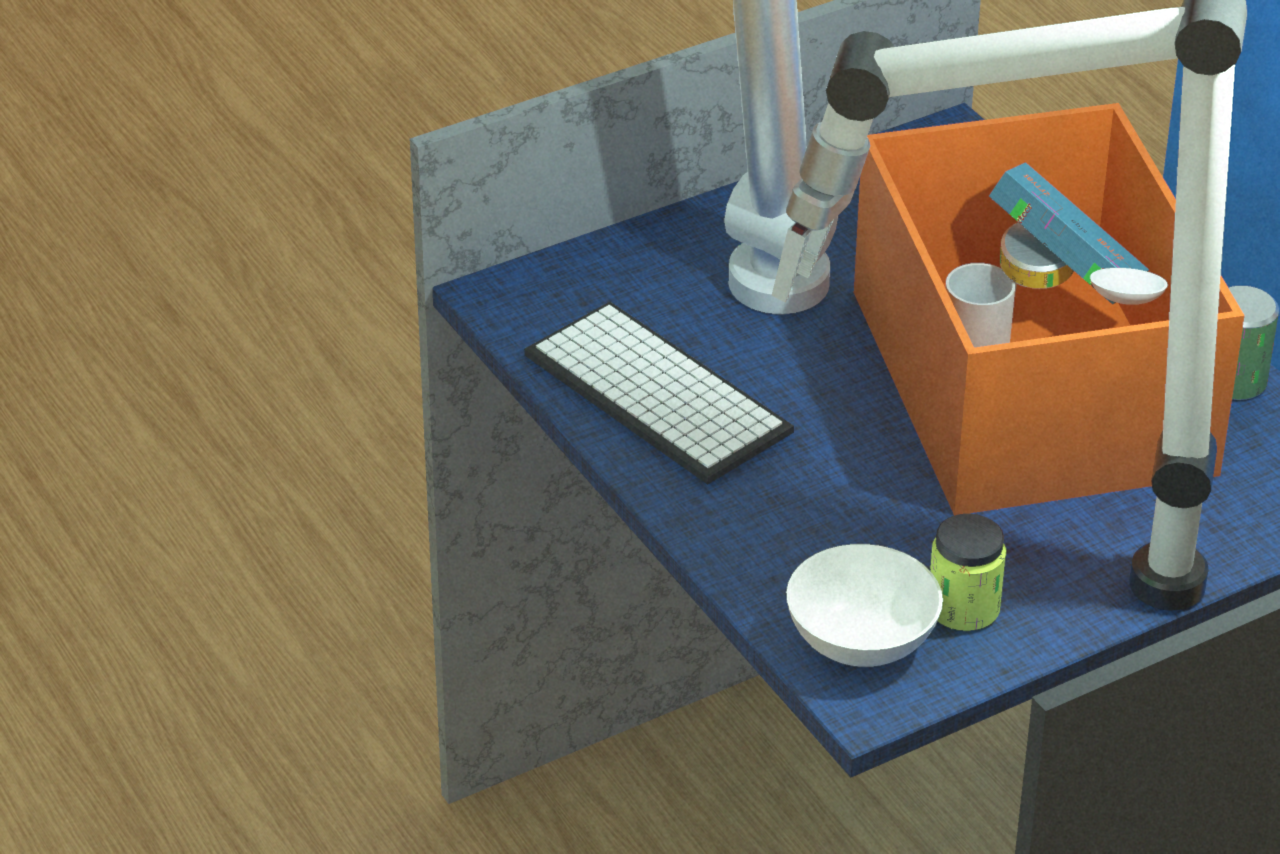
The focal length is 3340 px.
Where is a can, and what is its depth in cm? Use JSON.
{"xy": [1030, 260], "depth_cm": 371.0}
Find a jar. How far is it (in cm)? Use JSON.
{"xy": [969, 570], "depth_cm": 337.0}
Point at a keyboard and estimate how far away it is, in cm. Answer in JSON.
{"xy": [659, 392], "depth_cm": 369.6}
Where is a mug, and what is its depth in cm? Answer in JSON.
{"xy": [983, 302], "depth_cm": 379.3}
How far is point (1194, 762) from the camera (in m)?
3.058
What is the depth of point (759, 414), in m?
3.667
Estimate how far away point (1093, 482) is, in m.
3.580
